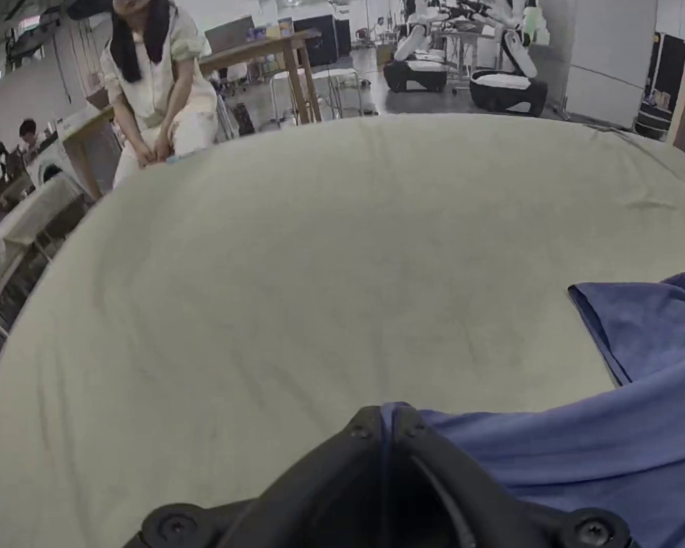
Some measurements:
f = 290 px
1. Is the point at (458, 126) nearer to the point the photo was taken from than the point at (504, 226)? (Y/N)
N.
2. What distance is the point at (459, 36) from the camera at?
244.5cm.
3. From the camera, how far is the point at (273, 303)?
28.6cm.
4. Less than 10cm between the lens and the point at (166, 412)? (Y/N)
N.
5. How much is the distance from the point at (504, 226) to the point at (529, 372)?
19.2cm.
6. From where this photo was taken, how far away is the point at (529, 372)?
18.9cm.
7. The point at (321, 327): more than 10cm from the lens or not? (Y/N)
Y.
